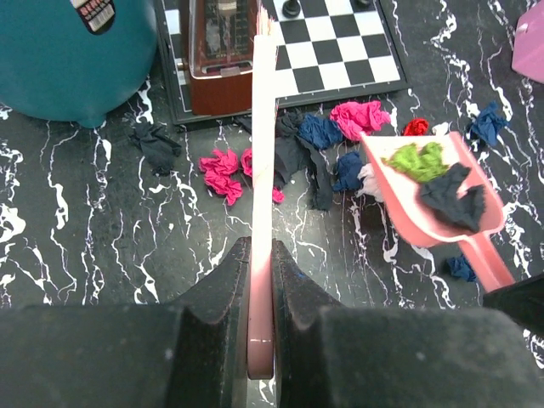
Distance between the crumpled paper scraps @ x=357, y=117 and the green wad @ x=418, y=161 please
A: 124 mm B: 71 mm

A: 124 mm

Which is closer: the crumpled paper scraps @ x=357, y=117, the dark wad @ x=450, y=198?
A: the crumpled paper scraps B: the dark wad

B: the dark wad

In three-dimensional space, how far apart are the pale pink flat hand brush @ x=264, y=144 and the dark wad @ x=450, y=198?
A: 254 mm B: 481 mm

A: 254 mm

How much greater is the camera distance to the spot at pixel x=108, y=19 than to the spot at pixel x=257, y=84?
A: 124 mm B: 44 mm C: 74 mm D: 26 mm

A: 124 mm

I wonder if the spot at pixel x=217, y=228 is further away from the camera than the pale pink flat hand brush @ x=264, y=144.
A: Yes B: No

A: Yes

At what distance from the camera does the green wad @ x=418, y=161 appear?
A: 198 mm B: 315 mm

B: 315 mm

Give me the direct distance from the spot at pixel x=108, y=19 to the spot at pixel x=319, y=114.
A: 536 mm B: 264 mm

B: 264 mm

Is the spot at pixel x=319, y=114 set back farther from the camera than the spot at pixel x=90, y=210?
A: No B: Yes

B: Yes

